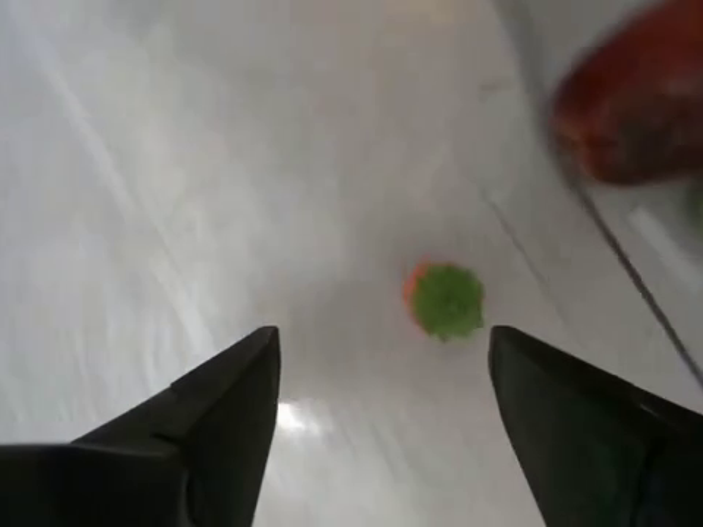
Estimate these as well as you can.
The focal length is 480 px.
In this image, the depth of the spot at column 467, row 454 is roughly 210 mm.
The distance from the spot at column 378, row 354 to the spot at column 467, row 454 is 59 mm.
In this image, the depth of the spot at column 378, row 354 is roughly 213 mm.
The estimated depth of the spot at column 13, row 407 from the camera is 209 mm.
